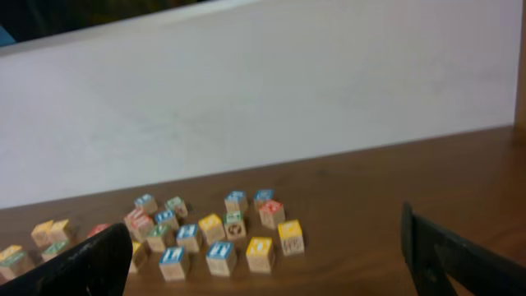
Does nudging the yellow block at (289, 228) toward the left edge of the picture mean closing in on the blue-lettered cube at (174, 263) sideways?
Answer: yes
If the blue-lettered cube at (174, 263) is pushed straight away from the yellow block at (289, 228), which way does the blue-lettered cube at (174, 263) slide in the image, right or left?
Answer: left
